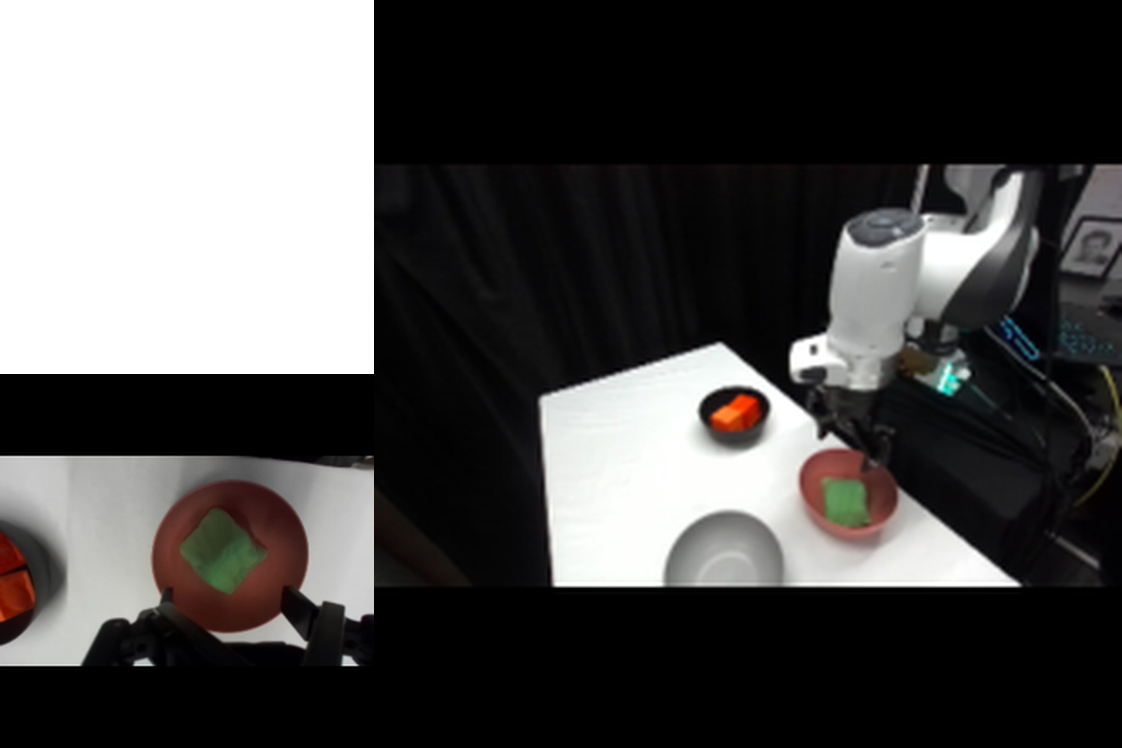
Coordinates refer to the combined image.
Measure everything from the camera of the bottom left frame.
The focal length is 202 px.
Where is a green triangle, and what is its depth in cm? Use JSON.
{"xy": [223, 561], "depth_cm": 24.0}
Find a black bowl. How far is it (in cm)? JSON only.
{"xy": [37, 578], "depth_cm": 24.6}
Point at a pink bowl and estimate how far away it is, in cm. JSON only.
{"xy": [284, 533], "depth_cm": 24.3}
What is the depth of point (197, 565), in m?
0.254
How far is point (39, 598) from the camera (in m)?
0.249
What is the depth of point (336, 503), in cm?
26.8
